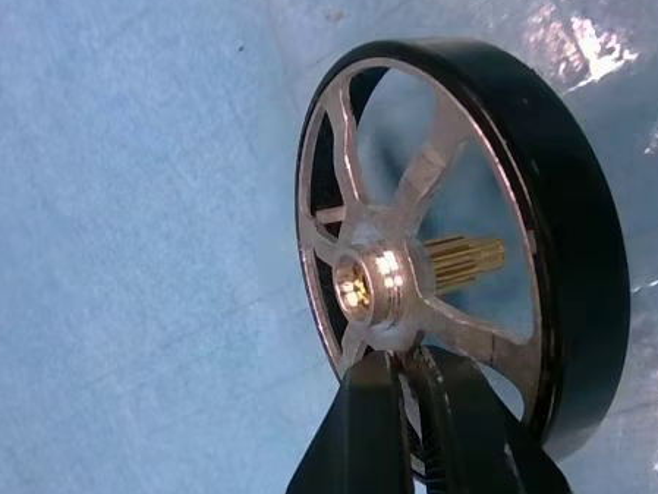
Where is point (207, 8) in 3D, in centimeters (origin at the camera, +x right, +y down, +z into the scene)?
(-3.1, -6.1, 15.2)

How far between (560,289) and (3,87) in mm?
181

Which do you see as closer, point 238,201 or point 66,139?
point 238,201

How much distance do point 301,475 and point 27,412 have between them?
188 millimetres

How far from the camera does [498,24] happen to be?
12.5cm

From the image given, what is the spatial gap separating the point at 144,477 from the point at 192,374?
1.94 inches

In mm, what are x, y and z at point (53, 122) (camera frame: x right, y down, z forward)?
(-84, -38, 181)

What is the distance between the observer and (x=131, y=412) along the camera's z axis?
7.56 inches

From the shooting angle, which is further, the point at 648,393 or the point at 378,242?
the point at 648,393

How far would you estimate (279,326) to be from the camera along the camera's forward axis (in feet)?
0.54

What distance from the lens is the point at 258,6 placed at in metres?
0.15

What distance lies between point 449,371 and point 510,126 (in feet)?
0.12

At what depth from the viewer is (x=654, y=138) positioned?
11.7cm

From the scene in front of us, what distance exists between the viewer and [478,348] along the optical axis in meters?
0.09

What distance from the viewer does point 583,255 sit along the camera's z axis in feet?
0.26

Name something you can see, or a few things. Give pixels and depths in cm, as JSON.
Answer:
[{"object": "rotor", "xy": [446, 242], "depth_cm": 11.1}]

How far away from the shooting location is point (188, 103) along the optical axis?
0.526 feet

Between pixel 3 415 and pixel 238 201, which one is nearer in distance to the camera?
pixel 238 201
